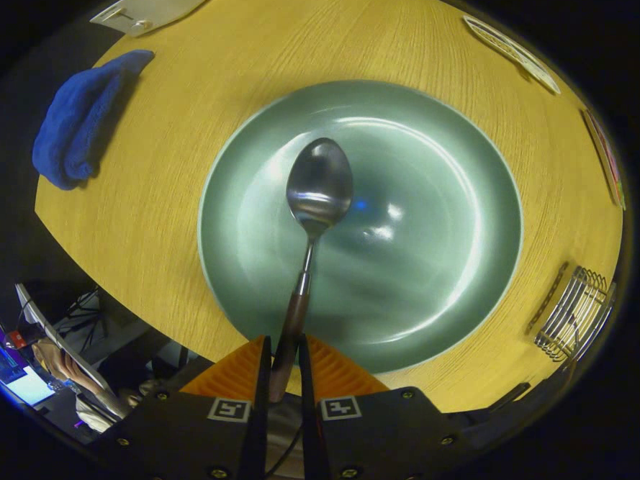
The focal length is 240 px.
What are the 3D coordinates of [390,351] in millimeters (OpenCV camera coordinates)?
(54, 90, 147)

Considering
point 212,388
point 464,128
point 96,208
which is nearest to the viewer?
point 212,388

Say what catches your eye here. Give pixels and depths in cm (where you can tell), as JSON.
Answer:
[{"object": "lit screen", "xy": [16, 373]}, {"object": "spoon", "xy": [317, 193], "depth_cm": 12.4}, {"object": "blue cloth", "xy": [73, 121]}, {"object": "wire cutlery holder", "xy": [576, 312]}, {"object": "round grey-green plate", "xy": [455, 265], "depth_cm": 14.4}]

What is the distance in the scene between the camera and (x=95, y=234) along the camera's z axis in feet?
0.58

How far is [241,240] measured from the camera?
0.15 metres

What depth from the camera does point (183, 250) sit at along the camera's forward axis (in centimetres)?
16.6

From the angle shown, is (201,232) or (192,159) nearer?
(201,232)

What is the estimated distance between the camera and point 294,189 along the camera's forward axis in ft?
0.41

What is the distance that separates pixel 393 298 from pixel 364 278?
26 millimetres

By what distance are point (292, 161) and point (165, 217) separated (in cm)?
11.8

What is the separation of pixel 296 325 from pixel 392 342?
75 mm

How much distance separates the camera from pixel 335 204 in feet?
0.42

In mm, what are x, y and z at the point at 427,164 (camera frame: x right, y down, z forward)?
(71, -55, 135)

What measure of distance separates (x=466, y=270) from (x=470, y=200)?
0.06 m

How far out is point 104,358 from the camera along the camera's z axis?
0.47 m

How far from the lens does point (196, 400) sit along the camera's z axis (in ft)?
0.19

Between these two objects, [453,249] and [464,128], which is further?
[453,249]

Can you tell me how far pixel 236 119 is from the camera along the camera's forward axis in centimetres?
14.5
